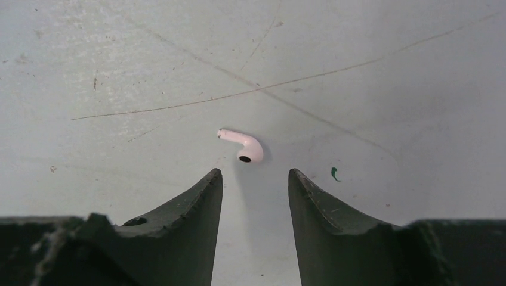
Prompt: Along the gripper's forward direction, how far do the fingertips have left to the earbud?
Response: 19 millimeters

